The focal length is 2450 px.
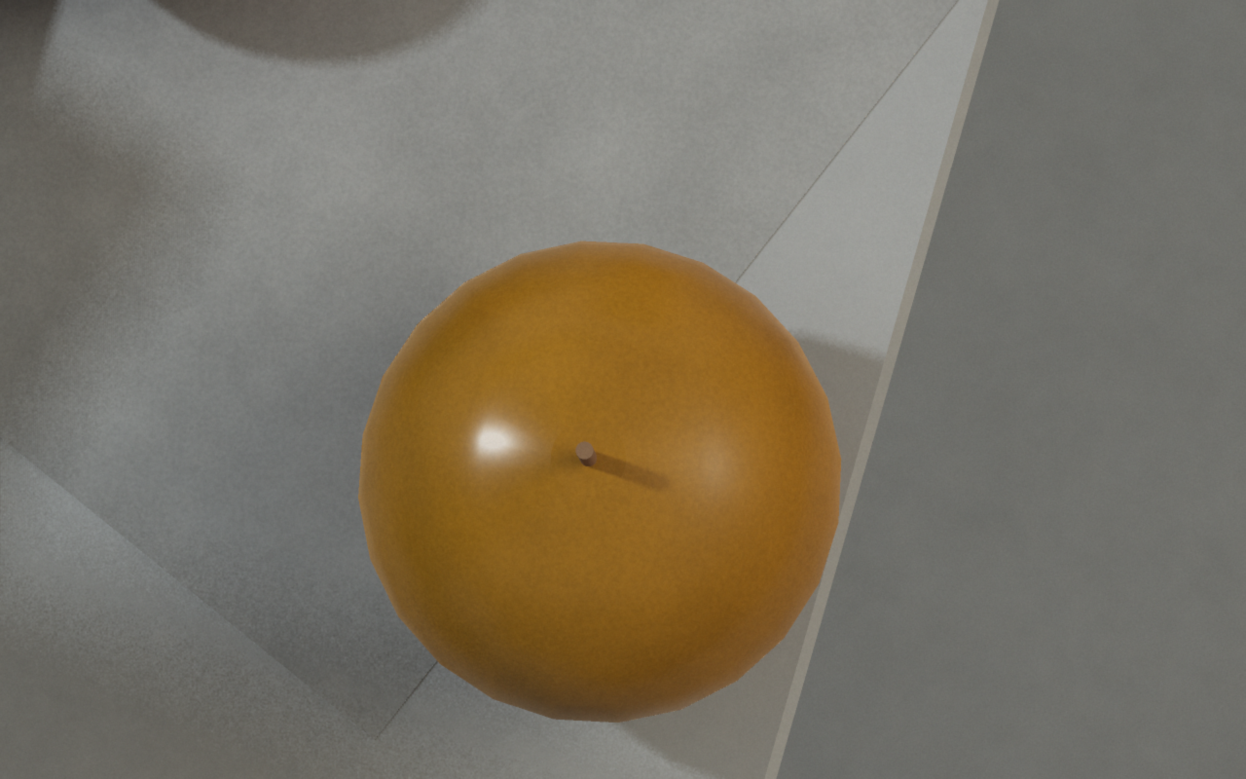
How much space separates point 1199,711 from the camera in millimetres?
1331

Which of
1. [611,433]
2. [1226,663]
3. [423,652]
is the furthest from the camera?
[1226,663]

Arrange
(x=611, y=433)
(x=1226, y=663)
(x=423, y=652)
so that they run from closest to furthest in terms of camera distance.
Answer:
(x=611, y=433), (x=423, y=652), (x=1226, y=663)

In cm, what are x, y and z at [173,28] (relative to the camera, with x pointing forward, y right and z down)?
(44.3, -8.1, -6.5)

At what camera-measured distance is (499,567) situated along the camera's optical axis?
0.36 metres

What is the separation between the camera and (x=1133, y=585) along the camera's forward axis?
134.1 centimetres

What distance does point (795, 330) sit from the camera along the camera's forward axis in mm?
431

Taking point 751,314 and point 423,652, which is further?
point 423,652

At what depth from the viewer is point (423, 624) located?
37.6 centimetres

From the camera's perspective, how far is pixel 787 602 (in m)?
0.38

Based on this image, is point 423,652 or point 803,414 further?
point 423,652

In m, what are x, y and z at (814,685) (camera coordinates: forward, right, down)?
(1.341, 0.105, 0.161)

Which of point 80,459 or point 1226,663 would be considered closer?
point 80,459

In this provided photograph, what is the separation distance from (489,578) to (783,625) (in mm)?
49

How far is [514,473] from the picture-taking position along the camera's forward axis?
35.9 centimetres

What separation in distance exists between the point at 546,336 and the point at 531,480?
0.073 feet

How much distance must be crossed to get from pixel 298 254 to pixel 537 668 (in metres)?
0.10

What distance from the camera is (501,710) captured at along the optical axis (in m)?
0.42

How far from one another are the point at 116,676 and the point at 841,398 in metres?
0.14

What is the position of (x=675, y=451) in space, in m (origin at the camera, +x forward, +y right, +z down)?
(0.359, 0.008, 0.009)

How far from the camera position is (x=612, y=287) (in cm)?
37.0
